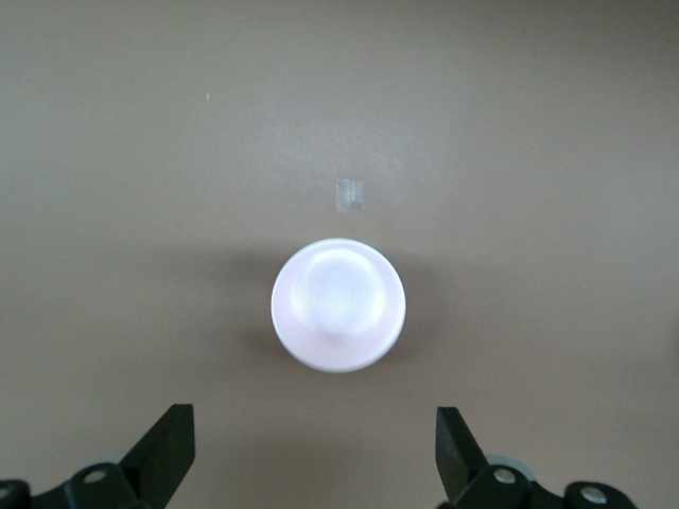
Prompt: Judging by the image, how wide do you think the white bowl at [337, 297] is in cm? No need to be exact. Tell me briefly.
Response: It's about 12 centimetres across.

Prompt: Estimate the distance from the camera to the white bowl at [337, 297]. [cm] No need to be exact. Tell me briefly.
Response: Close to 40 centimetres.

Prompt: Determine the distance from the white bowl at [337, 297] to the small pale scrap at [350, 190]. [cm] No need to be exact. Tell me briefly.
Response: Roughly 10 centimetres.

